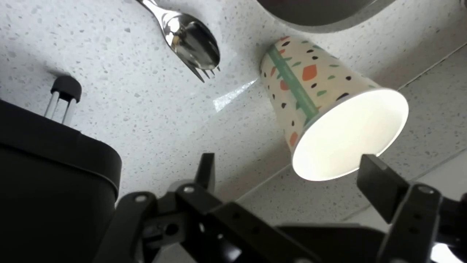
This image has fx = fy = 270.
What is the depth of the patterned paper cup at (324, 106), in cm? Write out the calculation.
True size ≈ 7.9 cm
Opposite edges: (292, 164), (347, 67)
Apparent size = √((347 - 292)² + (164 - 67)²) = 112 px
Depth = focal length · true size / apparent size = 270 · 7.9 / 112 = 19.0 cm
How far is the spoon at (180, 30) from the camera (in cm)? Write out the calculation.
True size ≈ 2.9 cm
Opposite edges: (166, 41), (196, 18)
Apparent size = √((196 - 166)² + (41 - 18)²) = 38 px
Depth = focal length · true size / apparent size = 270 · 2.9 / 38 = 20.6 cm
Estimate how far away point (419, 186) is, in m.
0.117
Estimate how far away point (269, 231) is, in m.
0.082
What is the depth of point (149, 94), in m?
0.247
